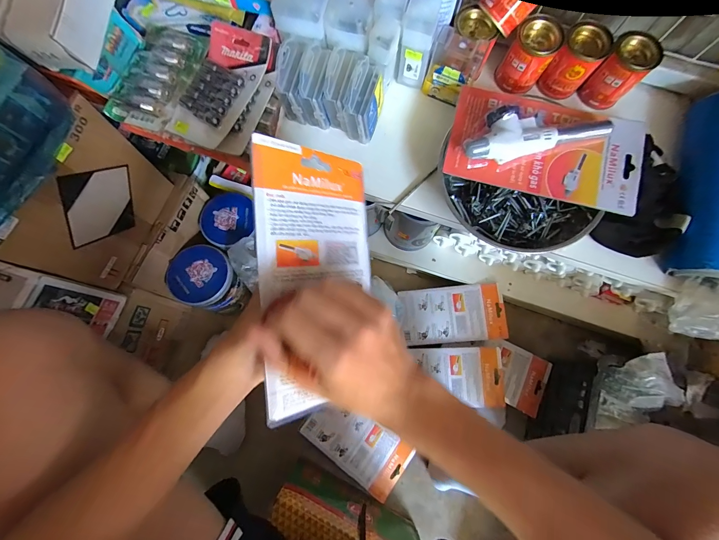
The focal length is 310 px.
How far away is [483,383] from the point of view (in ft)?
2.09

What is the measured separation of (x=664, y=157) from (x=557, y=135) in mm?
177

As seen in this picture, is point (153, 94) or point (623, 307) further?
point (623, 307)

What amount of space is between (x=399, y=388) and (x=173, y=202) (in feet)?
1.72

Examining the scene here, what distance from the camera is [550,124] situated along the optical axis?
365mm

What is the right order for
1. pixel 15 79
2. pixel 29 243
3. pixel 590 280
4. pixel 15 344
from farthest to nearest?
1. pixel 590 280
2. pixel 29 243
3. pixel 15 79
4. pixel 15 344

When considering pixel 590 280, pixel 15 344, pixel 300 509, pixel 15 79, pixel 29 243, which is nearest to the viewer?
pixel 15 344

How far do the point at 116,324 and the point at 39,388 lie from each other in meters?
0.28

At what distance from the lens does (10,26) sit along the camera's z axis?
0.31 metres

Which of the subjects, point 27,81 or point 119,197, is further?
point 119,197

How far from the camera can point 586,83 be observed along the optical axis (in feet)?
1.35

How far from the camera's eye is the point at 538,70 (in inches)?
15.53

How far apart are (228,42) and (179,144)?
0.452 ft

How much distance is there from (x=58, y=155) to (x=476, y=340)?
0.73 m

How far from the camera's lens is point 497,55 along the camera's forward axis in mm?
429

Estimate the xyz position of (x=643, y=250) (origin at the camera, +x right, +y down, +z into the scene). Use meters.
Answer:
(0.334, -0.023, 0.366)

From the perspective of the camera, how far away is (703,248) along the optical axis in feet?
1.15

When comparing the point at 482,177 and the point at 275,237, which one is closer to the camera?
the point at 275,237

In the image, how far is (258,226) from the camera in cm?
24.1

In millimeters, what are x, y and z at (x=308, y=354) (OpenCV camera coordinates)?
(-33, 54, 200)

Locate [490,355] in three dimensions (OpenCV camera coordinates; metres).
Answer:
(0.271, 0.176, 0.642)

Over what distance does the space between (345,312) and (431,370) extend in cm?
49.7

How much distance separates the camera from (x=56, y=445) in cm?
25.2
